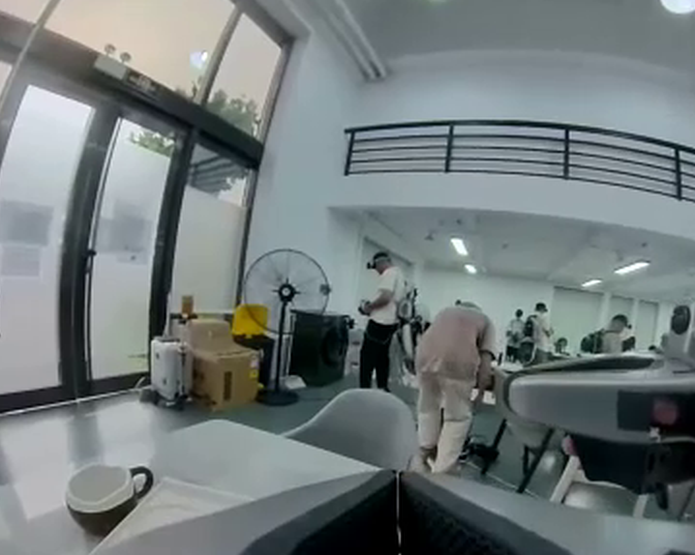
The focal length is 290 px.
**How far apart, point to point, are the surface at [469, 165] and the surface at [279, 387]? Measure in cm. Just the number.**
366.4

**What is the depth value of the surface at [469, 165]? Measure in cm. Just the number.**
368.4

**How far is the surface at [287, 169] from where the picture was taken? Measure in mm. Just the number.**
3637

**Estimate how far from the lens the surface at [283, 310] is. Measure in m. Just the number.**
2.767

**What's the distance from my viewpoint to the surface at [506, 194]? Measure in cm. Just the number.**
336.0

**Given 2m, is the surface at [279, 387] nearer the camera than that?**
No

